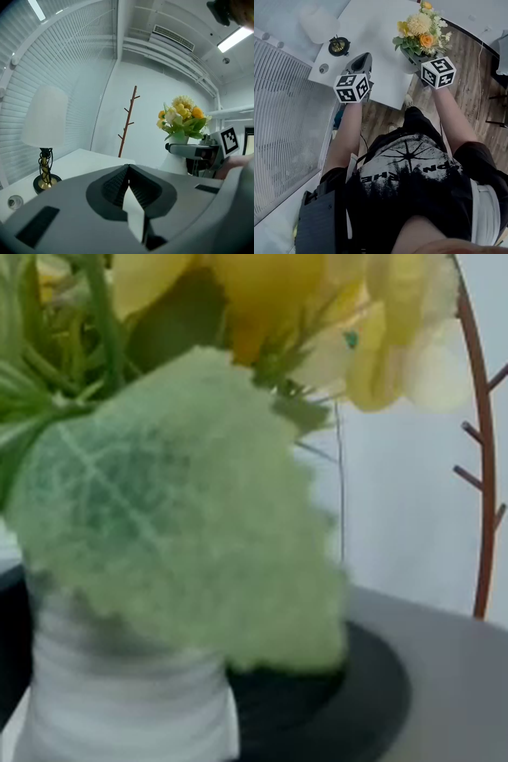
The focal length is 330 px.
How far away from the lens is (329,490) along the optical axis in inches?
46.47

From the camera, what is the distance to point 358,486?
1254 mm

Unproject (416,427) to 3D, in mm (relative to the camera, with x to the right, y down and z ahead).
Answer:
(614, -261, 1240)

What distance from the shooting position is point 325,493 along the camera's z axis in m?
1.170

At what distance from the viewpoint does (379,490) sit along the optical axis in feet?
4.349

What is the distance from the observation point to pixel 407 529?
52.81 inches

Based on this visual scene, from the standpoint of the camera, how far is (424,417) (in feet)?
3.984

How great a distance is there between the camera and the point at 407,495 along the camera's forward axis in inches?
51.63

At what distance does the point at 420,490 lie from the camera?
1.287 m

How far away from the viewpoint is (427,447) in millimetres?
1235
